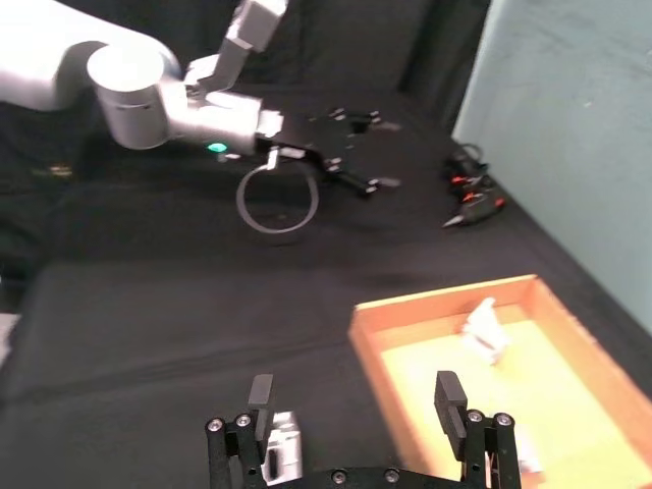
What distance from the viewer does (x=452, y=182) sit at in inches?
22.60

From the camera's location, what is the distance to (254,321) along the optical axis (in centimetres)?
36.7

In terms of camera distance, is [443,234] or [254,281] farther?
[443,234]

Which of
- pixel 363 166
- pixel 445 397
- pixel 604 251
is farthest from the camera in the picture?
pixel 604 251

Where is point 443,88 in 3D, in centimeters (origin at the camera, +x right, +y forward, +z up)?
(29.1, 98.0, 38.6)

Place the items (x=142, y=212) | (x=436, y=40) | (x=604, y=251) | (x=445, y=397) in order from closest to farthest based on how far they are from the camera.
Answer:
(x=445, y=397) → (x=142, y=212) → (x=604, y=251) → (x=436, y=40)

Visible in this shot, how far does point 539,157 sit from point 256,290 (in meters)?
0.764

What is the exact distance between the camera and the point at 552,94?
83.0 cm

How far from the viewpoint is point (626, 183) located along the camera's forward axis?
2.302 ft

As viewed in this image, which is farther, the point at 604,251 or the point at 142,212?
the point at 604,251

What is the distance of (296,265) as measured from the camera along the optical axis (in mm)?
428

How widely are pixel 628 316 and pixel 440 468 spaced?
0.990 feet

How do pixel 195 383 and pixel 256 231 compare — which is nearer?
pixel 195 383

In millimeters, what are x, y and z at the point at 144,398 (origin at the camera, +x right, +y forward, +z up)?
(-137, 301, -116)

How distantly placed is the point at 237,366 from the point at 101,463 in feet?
0.366

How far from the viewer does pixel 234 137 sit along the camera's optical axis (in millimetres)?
379

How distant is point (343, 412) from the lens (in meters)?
0.316

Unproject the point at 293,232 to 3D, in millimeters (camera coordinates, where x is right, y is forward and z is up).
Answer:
(-36, 465, 15)

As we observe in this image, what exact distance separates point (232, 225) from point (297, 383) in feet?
0.673

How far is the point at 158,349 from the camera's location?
332mm

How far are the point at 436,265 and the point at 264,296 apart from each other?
7.97 inches

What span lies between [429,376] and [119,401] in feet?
0.823

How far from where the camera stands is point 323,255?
0.445 metres
